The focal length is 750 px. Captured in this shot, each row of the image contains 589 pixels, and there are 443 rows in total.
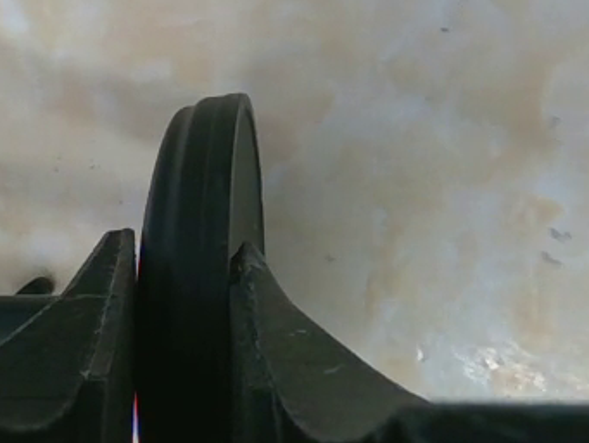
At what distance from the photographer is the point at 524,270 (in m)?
0.204

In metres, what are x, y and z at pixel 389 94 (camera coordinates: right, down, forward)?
(0.025, -0.034, 0.203)

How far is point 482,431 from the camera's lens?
1.49 inches

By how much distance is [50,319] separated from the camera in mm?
97

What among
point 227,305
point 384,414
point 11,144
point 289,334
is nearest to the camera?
point 384,414

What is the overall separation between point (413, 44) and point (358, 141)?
0.099ft

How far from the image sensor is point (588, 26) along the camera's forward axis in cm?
18.2

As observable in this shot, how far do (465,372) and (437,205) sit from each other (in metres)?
0.048

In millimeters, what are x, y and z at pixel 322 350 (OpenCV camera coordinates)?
(3, 15, 93)

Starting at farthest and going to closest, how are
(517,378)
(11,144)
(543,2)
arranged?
(11,144), (517,378), (543,2)

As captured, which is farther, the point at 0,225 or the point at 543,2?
the point at 0,225

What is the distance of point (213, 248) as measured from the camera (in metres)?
0.134

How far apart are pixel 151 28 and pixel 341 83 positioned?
0.063 meters

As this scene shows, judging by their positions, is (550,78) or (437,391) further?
(437,391)

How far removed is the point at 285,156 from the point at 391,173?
0.101 feet

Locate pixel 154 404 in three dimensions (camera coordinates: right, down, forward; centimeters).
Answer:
(-2.4, 3.1, 12.8)

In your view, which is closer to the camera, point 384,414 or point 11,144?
point 384,414

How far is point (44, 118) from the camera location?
0.248 meters

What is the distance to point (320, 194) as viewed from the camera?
8.62 inches

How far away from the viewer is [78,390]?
77 millimetres

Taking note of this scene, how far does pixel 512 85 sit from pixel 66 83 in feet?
0.455

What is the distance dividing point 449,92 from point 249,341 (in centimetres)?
11.9

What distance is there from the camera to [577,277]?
0.656 feet
